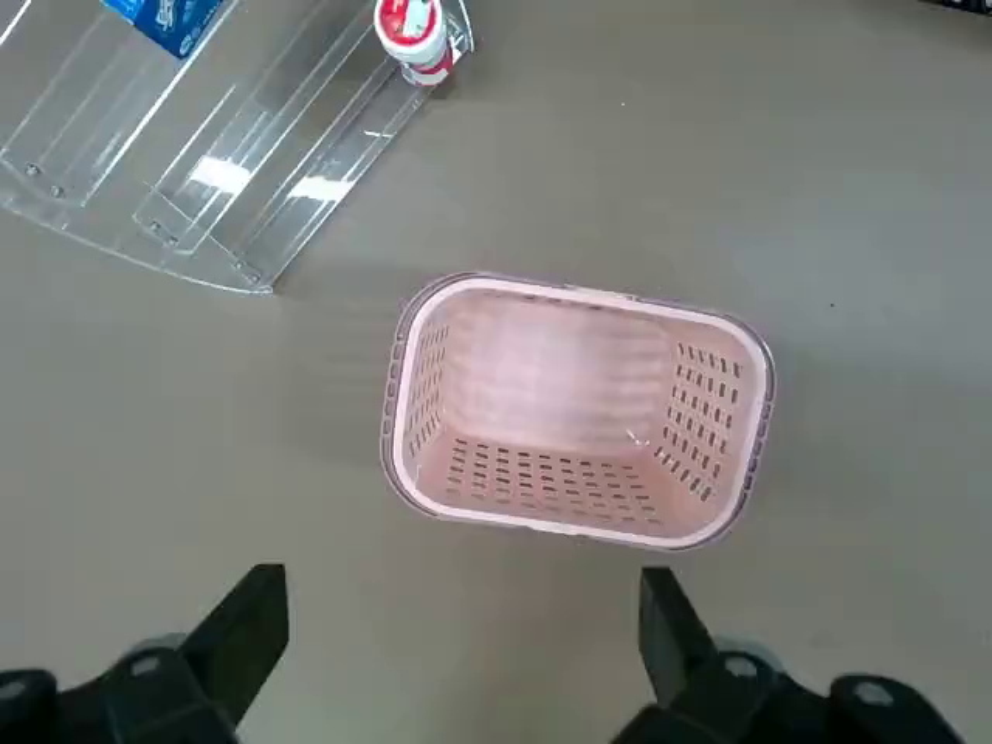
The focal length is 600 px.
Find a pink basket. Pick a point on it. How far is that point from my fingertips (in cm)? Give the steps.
Where the fingertips would meet: at (466, 575), depth ≈ 15.6 cm
Pink basket: at (552, 409), depth ≈ 64.4 cm
Forward = object depth - fingertip depth = 64.4 - 15.6 = 48.8 cm
Right of the fingertips ≈ 6.6 cm
Down from the fingertips ≈ -1.9 cm
Distance = sqrt(forward^2 + right^2 + down^2) = sqrt(48.8^2 + 6.6^2 + (-1.9)^2) = 49.3 cm
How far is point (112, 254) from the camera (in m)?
0.610
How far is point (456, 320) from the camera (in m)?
0.618
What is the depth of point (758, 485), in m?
0.670
